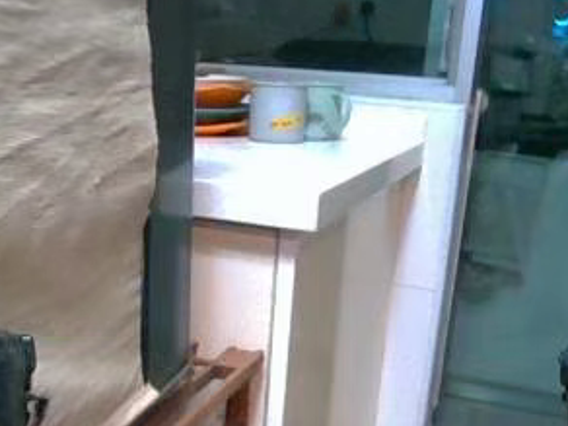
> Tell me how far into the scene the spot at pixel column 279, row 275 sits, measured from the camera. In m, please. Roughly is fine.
Approximately 0.75 m.
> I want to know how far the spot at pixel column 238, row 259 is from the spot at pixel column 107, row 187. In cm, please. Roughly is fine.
My estimate is 30 cm.
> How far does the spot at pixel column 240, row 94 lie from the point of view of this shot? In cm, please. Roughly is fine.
I'd estimate 109 cm.
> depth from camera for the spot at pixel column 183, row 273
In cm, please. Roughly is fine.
The spot at pixel column 183, row 273 sits about 61 cm away.
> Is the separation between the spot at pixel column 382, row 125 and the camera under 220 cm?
yes
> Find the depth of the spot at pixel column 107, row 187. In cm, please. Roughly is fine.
It's roughly 47 cm from the lens.
